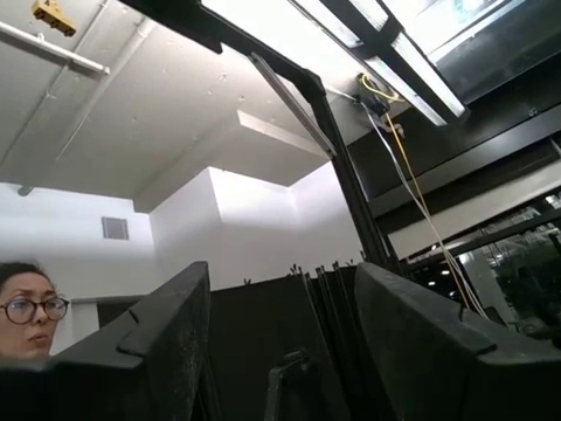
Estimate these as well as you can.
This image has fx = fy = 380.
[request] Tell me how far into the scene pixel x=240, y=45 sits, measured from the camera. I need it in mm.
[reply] approximately 793 millimetres
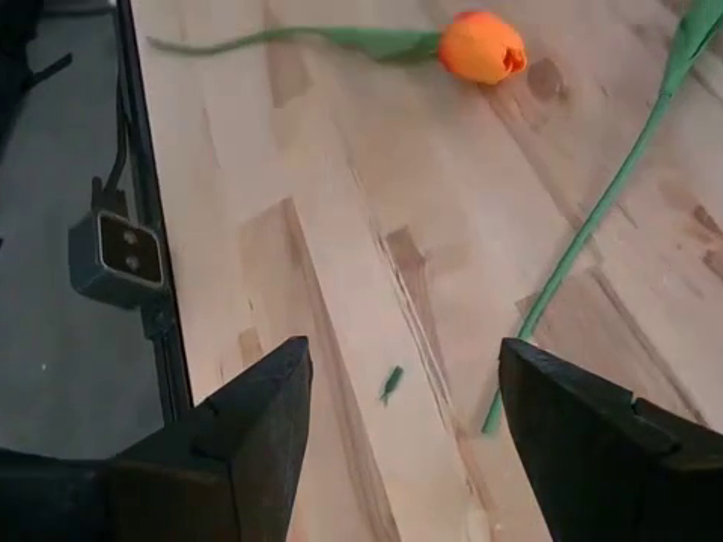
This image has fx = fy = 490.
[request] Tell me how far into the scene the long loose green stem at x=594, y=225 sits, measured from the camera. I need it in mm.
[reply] approximately 225 millimetres
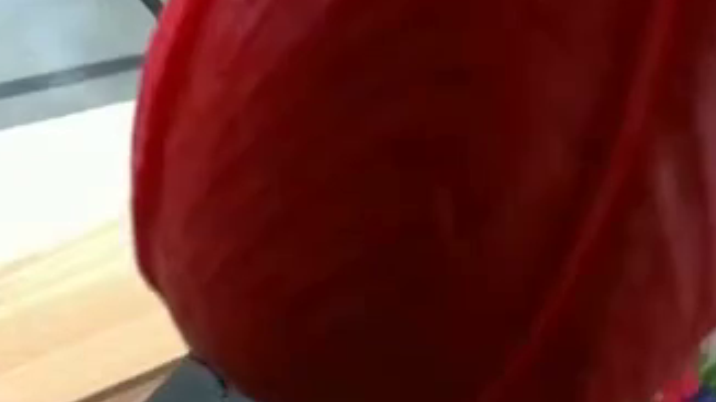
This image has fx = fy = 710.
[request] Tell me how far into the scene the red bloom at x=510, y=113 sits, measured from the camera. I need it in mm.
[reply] approximately 59 millimetres
